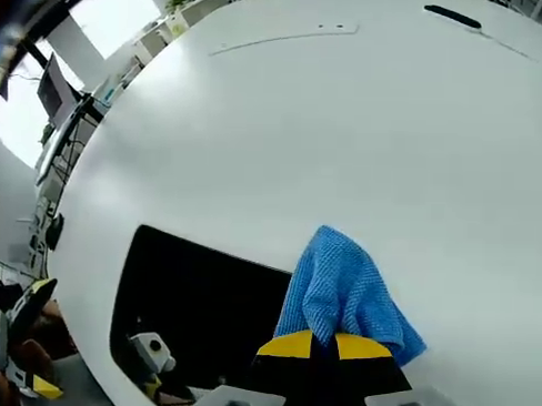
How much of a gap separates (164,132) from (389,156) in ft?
0.965

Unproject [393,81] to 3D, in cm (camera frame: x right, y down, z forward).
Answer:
(12.2, -13.4, 19.9)

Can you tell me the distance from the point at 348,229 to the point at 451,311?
0.088 m

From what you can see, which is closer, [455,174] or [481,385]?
[481,385]

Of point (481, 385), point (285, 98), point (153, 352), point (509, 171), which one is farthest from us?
point (285, 98)

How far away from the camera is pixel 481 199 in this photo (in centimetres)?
11.7

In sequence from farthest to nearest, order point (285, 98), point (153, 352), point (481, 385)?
point (285, 98), point (153, 352), point (481, 385)

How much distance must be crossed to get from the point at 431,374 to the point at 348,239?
101mm

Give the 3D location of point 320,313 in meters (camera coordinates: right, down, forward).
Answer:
(0.022, 0.050, 0.097)

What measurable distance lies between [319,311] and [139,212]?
9.32 inches

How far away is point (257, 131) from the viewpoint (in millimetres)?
225

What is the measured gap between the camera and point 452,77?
6.97 inches

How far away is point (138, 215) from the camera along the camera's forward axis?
0.245 meters

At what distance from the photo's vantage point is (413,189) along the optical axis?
141 millimetres

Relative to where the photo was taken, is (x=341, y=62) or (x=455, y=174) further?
(x=341, y=62)

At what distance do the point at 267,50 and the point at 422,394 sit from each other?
42.2 cm

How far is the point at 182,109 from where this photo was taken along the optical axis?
320 millimetres

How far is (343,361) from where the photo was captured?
0.069m

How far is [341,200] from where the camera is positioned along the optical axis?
6.23 inches

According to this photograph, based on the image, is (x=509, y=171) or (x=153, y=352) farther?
(x=153, y=352)

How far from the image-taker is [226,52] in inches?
15.15

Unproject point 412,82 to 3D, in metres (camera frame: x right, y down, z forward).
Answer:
(0.140, -0.133, 0.190)

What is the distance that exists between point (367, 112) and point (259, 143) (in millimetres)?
103
